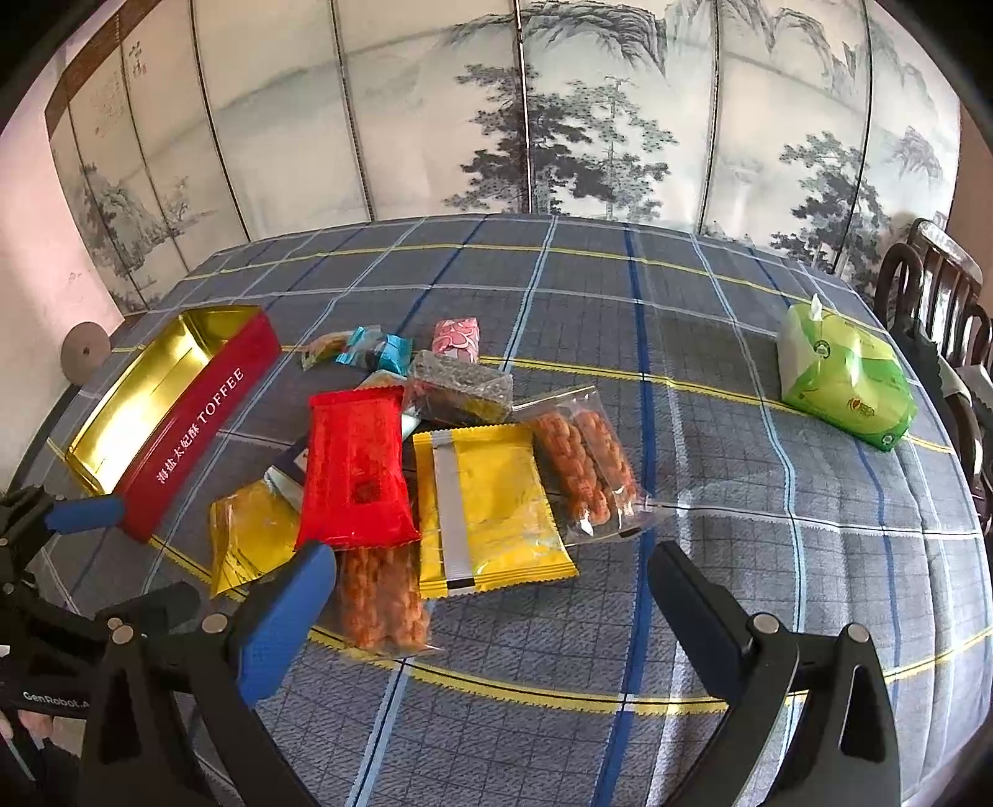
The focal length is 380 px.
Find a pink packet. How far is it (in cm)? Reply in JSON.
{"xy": [457, 339], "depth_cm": 26.9}
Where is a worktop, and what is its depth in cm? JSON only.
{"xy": [714, 323], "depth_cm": 30.8}
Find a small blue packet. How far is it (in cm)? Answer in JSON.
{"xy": [376, 351], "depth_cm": 27.4}
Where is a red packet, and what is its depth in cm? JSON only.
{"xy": [357, 463], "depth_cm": 19.1}
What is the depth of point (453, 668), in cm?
15.1
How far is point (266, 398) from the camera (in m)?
0.28
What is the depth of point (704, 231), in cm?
85.6
